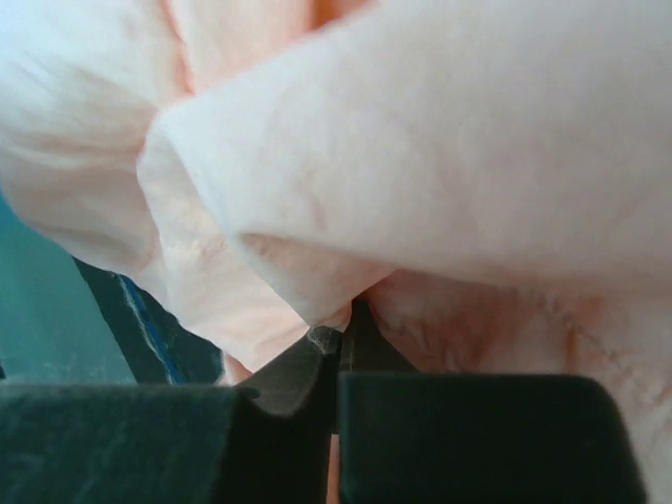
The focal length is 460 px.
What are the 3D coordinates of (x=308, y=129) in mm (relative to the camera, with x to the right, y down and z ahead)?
(-6, -26, 98)

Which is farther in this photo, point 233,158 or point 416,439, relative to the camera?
point 233,158

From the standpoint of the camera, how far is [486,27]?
83mm

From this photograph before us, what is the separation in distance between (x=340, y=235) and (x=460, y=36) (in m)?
0.047

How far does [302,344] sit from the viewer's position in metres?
0.104

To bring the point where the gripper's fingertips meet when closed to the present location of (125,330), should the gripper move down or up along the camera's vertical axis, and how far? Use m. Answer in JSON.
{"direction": "down", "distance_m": 0.039}

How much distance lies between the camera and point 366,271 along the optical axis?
115 millimetres

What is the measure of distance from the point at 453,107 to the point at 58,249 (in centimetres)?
42.2

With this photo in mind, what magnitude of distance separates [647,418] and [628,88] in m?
0.077

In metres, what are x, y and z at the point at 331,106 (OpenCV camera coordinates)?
(-0.001, -0.030, 0.096)

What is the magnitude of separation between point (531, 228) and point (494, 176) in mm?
14

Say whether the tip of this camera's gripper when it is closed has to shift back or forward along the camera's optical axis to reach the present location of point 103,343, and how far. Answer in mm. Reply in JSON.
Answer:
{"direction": "forward", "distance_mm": 233}

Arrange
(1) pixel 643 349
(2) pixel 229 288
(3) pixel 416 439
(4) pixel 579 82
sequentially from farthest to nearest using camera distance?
(2) pixel 229 288, (1) pixel 643 349, (4) pixel 579 82, (3) pixel 416 439

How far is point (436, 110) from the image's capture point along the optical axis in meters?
0.090

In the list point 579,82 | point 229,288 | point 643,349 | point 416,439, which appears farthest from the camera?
point 229,288

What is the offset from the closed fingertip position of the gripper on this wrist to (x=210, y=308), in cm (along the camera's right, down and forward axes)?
(-4.6, 0.0, 1.0)

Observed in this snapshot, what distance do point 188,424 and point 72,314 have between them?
450mm

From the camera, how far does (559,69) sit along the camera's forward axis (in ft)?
0.268

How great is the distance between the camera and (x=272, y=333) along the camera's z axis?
153 millimetres

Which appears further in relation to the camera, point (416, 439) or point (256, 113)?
point (256, 113)

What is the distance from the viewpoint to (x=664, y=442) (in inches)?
4.00

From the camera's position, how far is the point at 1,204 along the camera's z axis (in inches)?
19.99

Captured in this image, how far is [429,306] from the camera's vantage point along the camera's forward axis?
5.05 inches

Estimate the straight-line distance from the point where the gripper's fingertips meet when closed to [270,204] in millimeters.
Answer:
57

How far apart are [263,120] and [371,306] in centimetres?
6.1

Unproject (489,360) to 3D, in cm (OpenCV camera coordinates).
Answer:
(4.3, 3.0, 12.3)
